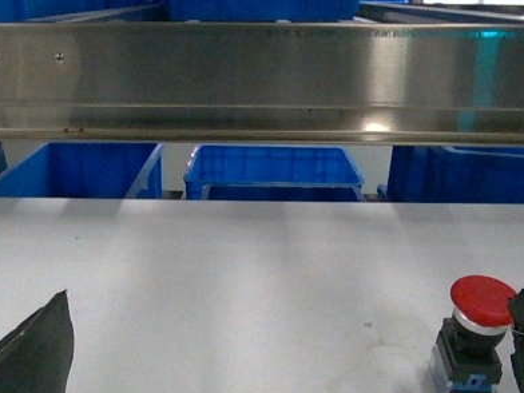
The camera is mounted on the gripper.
[request] Should you shift left or right to be lined up with the red button located at (480, 340)? Tell me briefly.
[reply] Right.
[request] How far ahead of the fingertips, along the gripper's axis, is the red button located at (480, 340)? Tell me briefly.
[reply] 14.1 centimetres along the approach axis.
